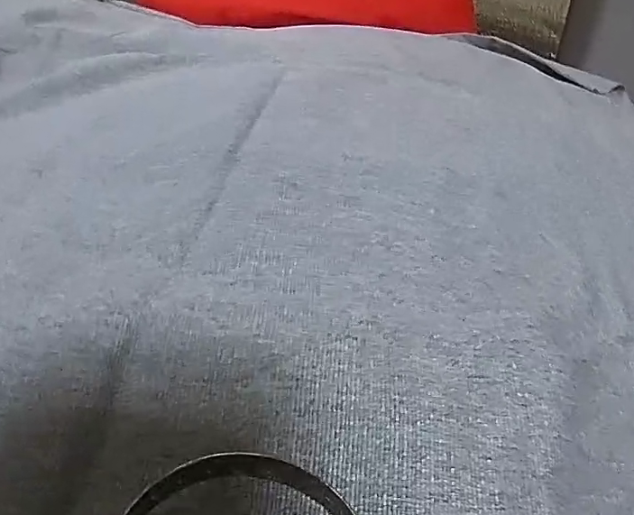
Question: Where along the depth axis is the spot at pixel (x=601, y=401), counting from the camera? Answer in cm. Number only.
Answer: 17.8

Question: Looking at this photo, would you say the spot at pixel (x=577, y=457) is nearer to the camera than the spot at pixel (x=49, y=303)?
Answer: yes

Question: I want to know how far the spot at pixel (x=215, y=142) is from the camera. Answer in cm. Number only.
Answer: 29.2

Question: The spot at pixel (x=59, y=455) or the spot at pixel (x=476, y=217): which one is nearer the camera?
Answer: spot at pixel (x=59, y=455)

Question: How far is the spot at pixel (x=215, y=142) away from the spot at pixel (x=476, y=217)? Answer in cm. Number only.
Answer: 13.8

Question: How far away from the viewer does the spot at pixel (x=540, y=480) sit? Answer in cm. Number only.
Answer: 15.0

Question: I want to know how far the spot at pixel (x=540, y=480) is from the spot at pixel (x=59, y=455). Answer in cm. Number only.
Answer: 14.6

